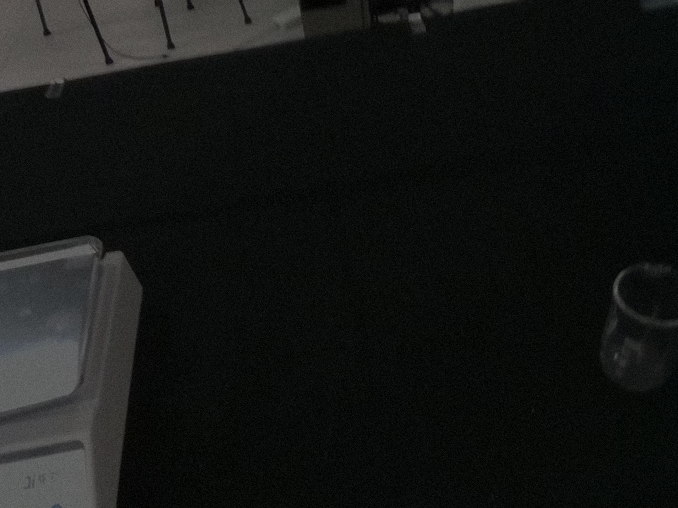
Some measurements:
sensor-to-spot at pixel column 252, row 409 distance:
49.2 cm
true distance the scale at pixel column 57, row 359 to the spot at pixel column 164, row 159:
34.2 cm
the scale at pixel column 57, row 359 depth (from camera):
45.6 cm
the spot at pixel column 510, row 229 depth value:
59.8 cm
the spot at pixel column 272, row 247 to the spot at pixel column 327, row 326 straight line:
11.6 cm
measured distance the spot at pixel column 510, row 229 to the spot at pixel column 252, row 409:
28.4 cm
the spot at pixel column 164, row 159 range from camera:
74.5 cm
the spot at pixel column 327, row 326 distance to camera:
54.0 cm
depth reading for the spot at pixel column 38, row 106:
86.8 cm
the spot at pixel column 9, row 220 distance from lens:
69.6 cm
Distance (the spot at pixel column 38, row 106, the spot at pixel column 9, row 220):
24.0 cm
